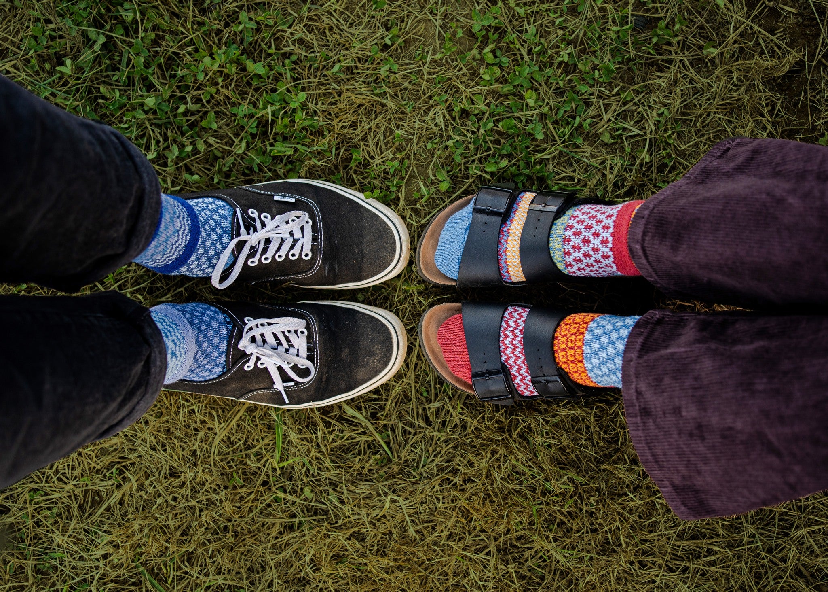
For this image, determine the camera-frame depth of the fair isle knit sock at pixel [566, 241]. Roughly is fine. approx. 57 centimetres
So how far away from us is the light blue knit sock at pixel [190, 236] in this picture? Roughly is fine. approx. 55 centimetres
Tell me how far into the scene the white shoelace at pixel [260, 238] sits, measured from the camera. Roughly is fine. approx. 62 centimetres
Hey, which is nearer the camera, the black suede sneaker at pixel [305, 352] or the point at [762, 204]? the point at [762, 204]
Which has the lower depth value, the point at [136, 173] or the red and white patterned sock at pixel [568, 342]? the point at [136, 173]
